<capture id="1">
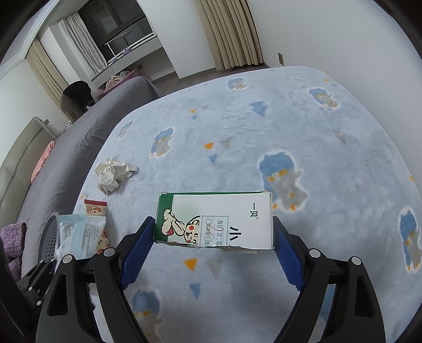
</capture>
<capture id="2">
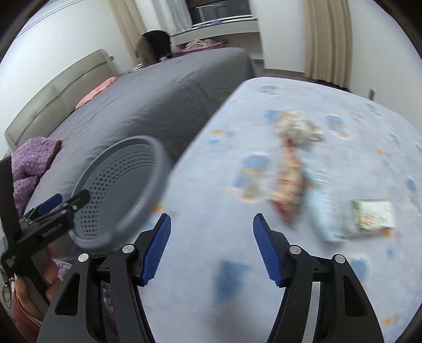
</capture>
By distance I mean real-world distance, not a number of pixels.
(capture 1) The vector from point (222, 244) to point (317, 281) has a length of 5.9cm.
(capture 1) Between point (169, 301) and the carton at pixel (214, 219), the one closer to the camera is the carton at pixel (214, 219).
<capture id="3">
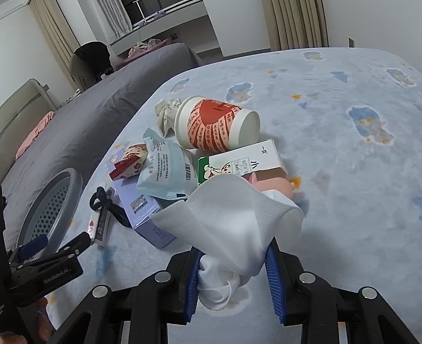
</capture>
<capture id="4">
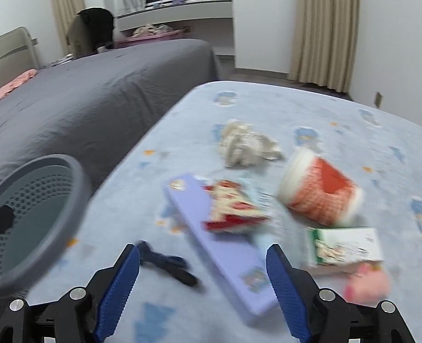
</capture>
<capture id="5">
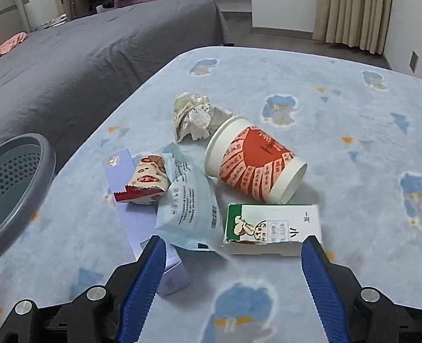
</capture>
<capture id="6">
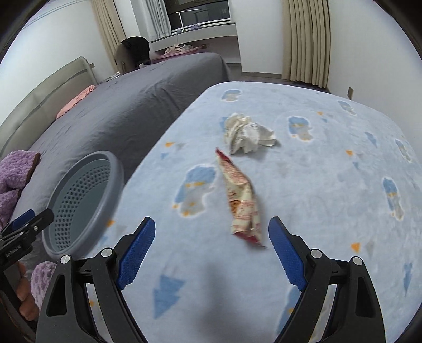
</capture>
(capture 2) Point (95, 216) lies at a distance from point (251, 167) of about 38.1cm.
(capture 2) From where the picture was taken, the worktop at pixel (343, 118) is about 25.8cm away.
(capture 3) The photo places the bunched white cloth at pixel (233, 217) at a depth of 10.7cm.
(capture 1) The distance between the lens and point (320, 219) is 14.0cm.
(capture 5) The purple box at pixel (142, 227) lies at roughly 20.5cm from the camera.
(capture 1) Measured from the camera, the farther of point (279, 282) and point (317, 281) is point (279, 282).
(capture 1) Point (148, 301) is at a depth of 14.4cm.
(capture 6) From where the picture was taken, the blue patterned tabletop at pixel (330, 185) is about 18.6cm away.
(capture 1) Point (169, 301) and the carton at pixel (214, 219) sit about 12.7cm from each other.
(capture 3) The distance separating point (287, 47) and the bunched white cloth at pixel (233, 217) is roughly 200.8cm.
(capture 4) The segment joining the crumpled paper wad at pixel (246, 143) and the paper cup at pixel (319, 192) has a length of 11.4cm.
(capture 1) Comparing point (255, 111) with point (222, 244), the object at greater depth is point (255, 111).
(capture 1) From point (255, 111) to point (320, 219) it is 21.5cm.
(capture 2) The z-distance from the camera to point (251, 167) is 23.3cm.
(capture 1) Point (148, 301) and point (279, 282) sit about 15.1cm from each other.
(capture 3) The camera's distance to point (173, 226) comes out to 10.5cm.
